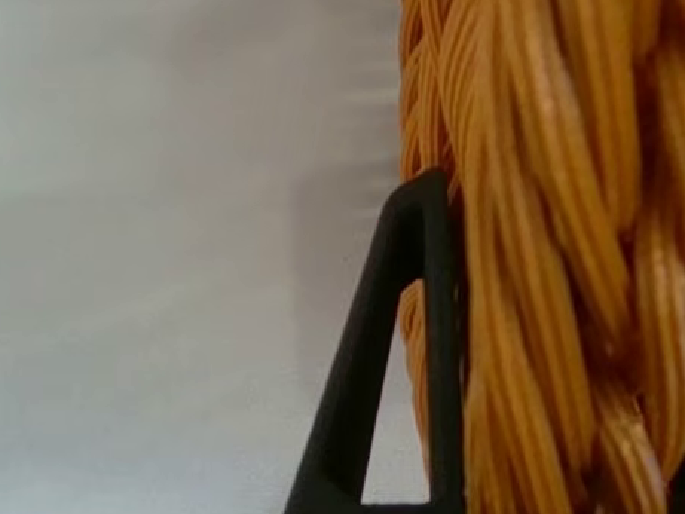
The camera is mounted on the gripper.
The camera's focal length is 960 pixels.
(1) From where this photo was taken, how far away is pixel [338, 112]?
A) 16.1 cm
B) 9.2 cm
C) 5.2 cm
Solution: A
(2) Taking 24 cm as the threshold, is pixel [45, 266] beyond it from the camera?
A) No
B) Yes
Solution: A
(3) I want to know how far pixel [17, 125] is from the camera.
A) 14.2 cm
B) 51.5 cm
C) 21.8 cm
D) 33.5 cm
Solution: A
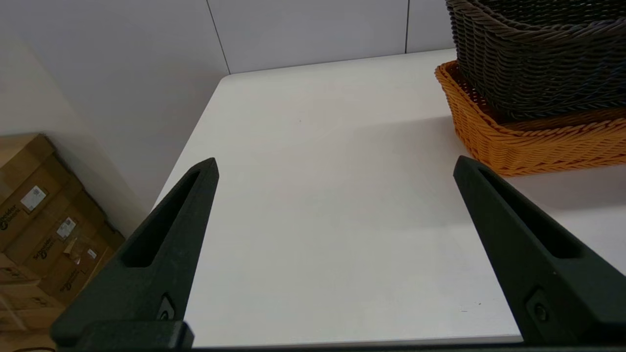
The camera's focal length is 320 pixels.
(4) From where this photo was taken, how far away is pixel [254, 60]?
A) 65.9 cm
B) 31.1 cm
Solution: A
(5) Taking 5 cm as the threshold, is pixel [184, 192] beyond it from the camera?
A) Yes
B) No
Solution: A
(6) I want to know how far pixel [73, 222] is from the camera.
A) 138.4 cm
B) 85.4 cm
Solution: B
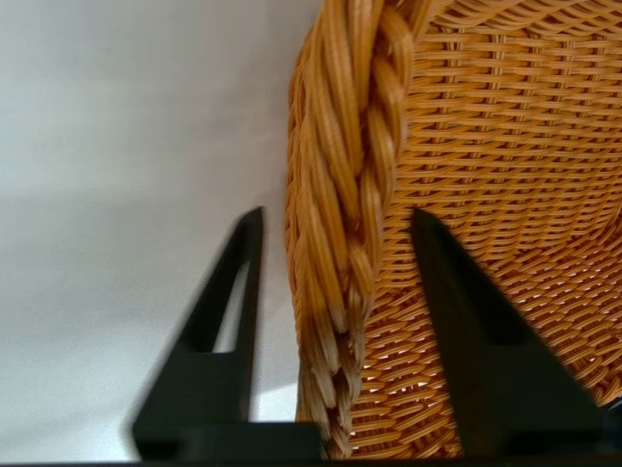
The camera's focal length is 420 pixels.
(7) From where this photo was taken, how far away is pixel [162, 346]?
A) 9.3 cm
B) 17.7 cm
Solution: B
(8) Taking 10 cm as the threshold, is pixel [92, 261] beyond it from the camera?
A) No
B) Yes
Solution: B
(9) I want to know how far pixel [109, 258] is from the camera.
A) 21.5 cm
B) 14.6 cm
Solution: B
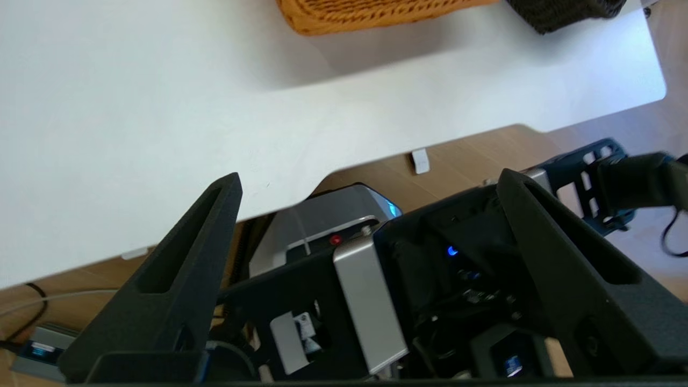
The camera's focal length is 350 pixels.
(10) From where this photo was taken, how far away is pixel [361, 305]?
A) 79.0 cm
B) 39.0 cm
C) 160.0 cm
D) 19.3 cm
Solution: B
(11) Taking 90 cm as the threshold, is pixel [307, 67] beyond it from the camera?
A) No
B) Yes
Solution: A
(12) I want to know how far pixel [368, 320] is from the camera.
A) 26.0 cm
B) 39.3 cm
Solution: B
